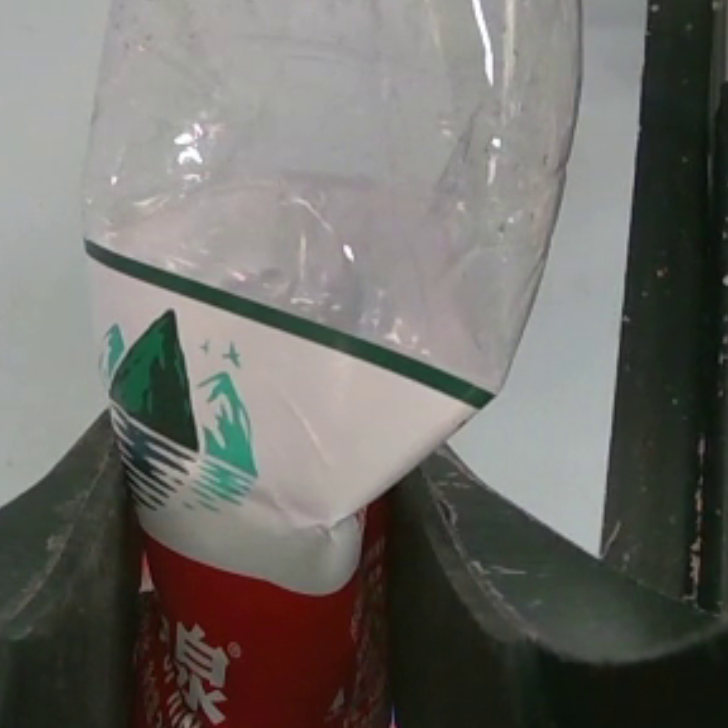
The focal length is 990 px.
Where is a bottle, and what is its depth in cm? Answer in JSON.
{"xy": [339, 82], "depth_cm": 10.1}
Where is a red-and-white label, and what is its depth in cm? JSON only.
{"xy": [261, 678], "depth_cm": 10.9}
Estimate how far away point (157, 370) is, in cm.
11.0
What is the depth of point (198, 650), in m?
0.11
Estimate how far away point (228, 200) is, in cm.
10.7
